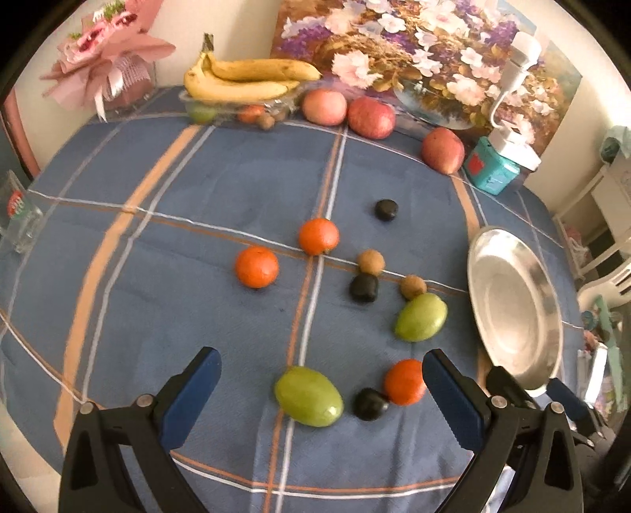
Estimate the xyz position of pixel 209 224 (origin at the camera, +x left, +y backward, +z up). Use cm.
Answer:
(11.0, -22.2, 5.3)

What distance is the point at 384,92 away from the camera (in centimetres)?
31.9

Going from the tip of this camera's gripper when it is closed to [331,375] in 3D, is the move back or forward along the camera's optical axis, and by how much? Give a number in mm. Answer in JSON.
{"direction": "forward", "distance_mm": 54}

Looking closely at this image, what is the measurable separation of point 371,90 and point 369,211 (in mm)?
255

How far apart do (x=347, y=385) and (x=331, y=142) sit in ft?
1.01

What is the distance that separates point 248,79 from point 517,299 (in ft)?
1.70

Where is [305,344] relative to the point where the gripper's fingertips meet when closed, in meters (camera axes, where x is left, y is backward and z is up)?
(0.011, -0.062, -0.020)

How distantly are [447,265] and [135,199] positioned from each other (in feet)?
1.25

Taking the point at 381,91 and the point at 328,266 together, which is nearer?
the point at 328,266

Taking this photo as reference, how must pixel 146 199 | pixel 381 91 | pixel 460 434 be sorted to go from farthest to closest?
pixel 381 91 → pixel 146 199 → pixel 460 434

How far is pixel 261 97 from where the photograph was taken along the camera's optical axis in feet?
0.85

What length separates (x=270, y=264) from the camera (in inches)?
7.53

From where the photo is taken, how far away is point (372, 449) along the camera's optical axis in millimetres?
160

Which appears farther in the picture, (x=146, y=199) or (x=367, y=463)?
(x=146, y=199)

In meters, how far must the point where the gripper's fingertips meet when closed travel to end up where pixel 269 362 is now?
0.07

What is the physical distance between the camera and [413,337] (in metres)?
0.19

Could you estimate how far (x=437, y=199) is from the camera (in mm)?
296

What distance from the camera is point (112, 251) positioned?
187mm

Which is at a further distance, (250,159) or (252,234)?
(250,159)

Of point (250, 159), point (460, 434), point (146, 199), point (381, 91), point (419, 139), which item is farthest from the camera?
point (419, 139)

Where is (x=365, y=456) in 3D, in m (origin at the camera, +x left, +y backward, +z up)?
(-0.038, -0.156, -0.148)

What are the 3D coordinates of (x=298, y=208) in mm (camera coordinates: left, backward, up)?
(21, -249, 72)

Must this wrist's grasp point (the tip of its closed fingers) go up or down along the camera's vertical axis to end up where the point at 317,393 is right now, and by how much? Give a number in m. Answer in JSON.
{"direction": "down", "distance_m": 0.043}

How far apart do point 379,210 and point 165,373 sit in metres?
0.27

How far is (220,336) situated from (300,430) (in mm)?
98

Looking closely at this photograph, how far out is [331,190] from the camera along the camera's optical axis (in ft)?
0.88

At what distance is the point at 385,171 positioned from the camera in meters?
0.30
